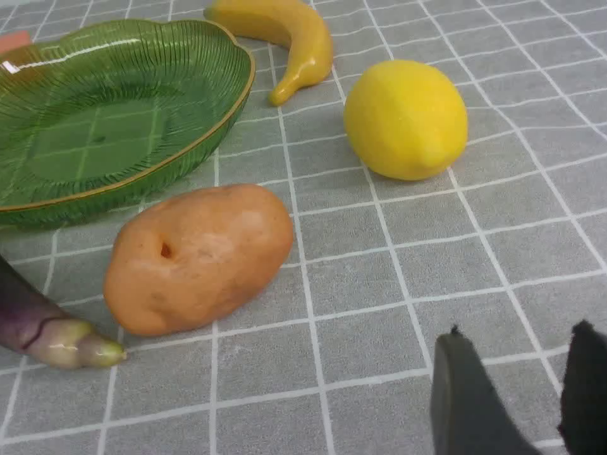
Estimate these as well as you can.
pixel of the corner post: No corner post in this image
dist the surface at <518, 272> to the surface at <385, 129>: 10.1cm
